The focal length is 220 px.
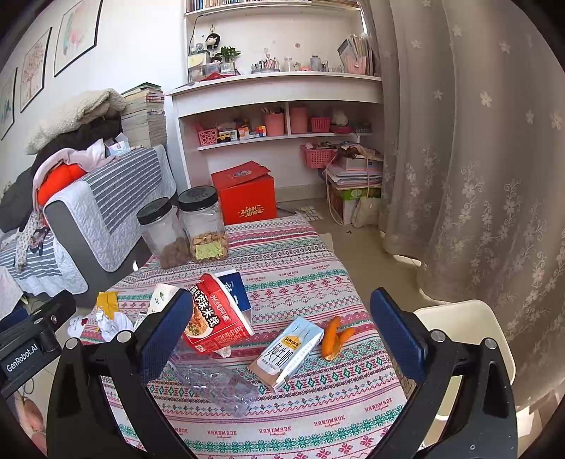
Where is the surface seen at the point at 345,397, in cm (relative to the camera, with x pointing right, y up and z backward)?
(8.5, -23.0, -22.6)

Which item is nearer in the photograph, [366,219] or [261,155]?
[366,219]

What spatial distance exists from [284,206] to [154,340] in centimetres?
129.5

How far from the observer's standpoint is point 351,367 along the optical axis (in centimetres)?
26.6

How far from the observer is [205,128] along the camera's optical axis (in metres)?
1.009

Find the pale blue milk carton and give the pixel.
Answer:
[287,353]

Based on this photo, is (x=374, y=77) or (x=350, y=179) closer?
(x=374, y=77)

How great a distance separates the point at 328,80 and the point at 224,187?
64.0cm

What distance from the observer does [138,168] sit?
745mm

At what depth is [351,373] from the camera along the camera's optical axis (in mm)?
256

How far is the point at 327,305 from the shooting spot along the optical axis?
374 mm

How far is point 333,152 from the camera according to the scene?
1100 millimetres

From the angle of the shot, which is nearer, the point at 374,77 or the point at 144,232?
the point at 144,232

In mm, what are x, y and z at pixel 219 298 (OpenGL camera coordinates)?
(-84, -90, -267)

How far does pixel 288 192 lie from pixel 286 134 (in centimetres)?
41.6

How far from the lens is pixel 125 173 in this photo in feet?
2.168

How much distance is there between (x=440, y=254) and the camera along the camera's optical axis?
20.66 inches

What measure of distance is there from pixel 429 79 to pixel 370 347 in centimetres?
75.7
